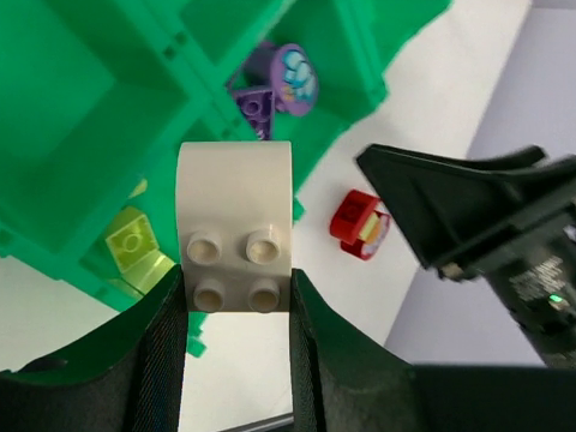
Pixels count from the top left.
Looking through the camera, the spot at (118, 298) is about 249 mm away.
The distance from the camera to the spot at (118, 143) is 240 mm.
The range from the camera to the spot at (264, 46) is 351 mm.
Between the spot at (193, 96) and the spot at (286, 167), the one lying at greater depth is the spot at (193, 96).
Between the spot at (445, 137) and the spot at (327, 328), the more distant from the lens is the spot at (445, 137).
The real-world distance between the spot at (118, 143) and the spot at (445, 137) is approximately 551 mm.
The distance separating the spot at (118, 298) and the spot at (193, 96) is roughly 115 mm.
